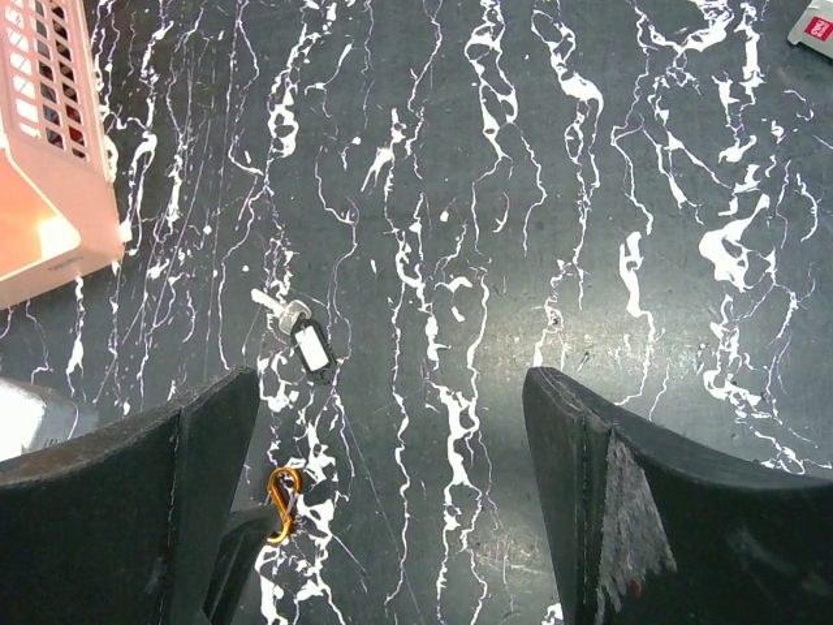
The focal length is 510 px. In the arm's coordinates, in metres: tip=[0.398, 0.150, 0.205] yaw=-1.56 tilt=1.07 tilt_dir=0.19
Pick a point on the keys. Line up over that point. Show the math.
Keys: pixel (302, 336)
Spot straight below the gripper: (487, 389)
Gap right in the image ≈ -0.129 m
Gap up in the image ≈ 0.037 m
Image right, in the arm's axes = (cos(yaw), sin(yaw)) = (cos(-1.56), sin(-1.56)) = (0.011, -1.000)
Image up, in the arm's axes = (-sin(yaw), cos(yaw)) = (1.000, 0.011)
Move = gap right × image right + gap up × image up = -0.129 × (0.011, -1.000) + 0.037 × (1.000, 0.011) = (0.036, 0.129) m
New position = tip + move = (0.398, 0.150) + (0.036, 0.129) = (0.434, 0.279) m
Distance to move = √(0.036² + 0.129²) = 0.134 m
Lined up to begin with (within 0.02 m)? 0.134 ≥ 0.02, so no
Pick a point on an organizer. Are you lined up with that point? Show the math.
Organizer: pixel (46, 156)
Spot straight below the gripper: (487, 389)
Gap right in the image ≈ -0.310 m
Gap up in the image ≈ 0.168 m
Image right, in the arm's axes = (cos(yaw), sin(yaw)) = (cos(-1.56), sin(-1.56)) = (0.011, -1.000)
Image up, in the arm's axes = (-sin(yaw), cos(yaw)) = (1.000, 0.011)
Move = gap right × image right + gap up × image up = -0.310 × (0.011, -1.000) + 0.168 × (1.000, 0.011) = (0.165, 0.312) m
New position = tip + move = (0.398, 0.150) + (0.165, 0.312) = (0.563, 0.462) m
Distance to move = √(0.165² + 0.312²) = 0.353 m
Lined up (within 0.02 m)? 0.353 ≥ 0.02, so no
